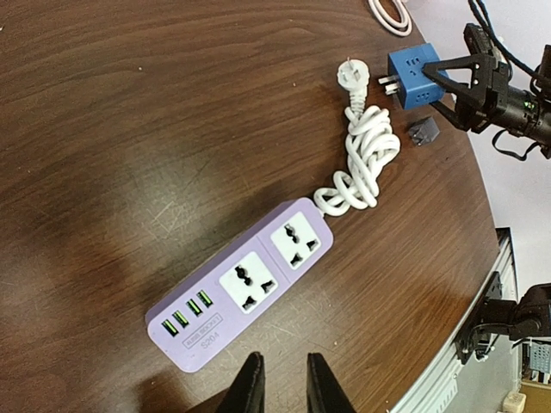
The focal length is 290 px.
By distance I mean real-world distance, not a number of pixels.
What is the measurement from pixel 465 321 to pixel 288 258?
380 mm

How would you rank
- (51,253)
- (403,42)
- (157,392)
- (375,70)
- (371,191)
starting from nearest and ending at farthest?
(51,253) < (157,392) < (371,191) < (375,70) < (403,42)

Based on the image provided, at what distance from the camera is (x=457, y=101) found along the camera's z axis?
0.323m

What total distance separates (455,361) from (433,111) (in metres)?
0.411

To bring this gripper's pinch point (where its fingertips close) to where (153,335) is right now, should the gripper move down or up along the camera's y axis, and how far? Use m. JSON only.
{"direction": "down", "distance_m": 0.025}

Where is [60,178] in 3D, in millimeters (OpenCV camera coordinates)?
(-163, -26, 169)

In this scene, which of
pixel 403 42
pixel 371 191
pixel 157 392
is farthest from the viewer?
pixel 403 42

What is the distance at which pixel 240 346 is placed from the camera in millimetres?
223

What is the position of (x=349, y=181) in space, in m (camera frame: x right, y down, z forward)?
(0.065, -0.032, 0.278)

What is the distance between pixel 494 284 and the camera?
0.445m

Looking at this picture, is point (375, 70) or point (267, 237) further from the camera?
point (375, 70)

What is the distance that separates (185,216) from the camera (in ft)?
0.701

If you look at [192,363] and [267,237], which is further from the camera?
[267,237]

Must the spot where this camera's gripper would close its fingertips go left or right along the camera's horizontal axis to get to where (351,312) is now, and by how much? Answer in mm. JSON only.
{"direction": "right", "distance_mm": 70}

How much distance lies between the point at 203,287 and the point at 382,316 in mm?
215

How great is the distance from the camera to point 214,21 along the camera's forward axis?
23.8cm

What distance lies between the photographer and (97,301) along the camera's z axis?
0.573ft

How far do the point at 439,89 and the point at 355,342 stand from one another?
30.8 centimetres

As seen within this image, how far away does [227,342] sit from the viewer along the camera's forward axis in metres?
0.188

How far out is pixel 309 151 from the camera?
0.274 m

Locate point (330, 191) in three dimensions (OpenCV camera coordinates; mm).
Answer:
(45, -22, 270)

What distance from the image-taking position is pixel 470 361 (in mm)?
403

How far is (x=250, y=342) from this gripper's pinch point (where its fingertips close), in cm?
14.8

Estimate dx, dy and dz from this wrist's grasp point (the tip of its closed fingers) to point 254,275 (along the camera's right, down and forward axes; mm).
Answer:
(-21, -9, 110)

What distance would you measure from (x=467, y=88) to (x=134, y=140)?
1.088ft

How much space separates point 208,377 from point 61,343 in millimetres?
120
